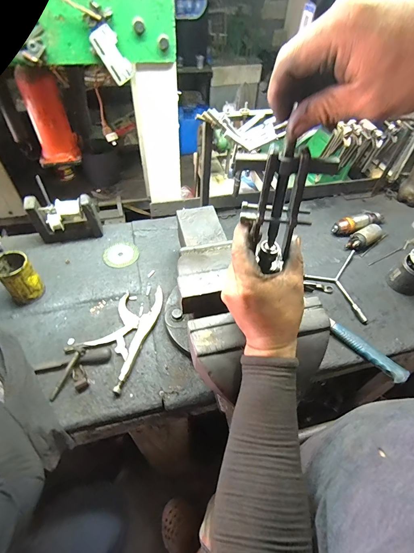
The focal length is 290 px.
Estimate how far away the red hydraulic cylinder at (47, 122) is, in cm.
87.3
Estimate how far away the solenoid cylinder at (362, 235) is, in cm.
87.3
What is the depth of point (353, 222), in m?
0.894
